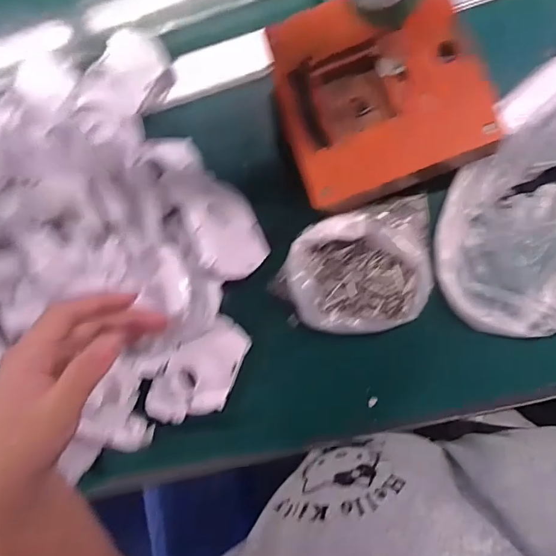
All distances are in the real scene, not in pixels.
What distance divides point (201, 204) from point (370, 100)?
16.8cm

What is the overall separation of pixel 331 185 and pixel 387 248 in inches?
2.85

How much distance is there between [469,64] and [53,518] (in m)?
0.410

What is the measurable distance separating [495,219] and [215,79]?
12.93 inches

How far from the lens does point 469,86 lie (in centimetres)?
31.1

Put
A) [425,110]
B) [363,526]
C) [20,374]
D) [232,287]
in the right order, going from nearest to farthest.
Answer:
1. [363,526]
2. [20,374]
3. [425,110]
4. [232,287]

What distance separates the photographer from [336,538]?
10.37 inches

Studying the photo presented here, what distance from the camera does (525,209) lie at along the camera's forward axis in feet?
1.151

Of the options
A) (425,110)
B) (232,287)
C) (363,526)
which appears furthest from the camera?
(232,287)

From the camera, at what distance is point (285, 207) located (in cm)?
49.7

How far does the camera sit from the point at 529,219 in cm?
34.8

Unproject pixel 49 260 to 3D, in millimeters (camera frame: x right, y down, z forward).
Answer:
(-168, -16, 397)

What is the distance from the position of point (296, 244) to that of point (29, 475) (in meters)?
0.220

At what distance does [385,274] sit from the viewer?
37.8 centimetres

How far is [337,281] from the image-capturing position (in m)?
0.391

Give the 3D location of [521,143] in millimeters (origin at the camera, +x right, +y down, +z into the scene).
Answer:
(192, -107, 322)

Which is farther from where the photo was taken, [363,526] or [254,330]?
[254,330]

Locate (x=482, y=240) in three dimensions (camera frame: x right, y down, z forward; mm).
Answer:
(175, -33, 359)

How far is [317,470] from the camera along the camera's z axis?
31.3 cm

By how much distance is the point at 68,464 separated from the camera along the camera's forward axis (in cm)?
43.2

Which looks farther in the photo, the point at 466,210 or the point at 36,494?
the point at 466,210

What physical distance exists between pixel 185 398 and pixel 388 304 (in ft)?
0.674

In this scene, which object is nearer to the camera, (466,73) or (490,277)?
(466,73)
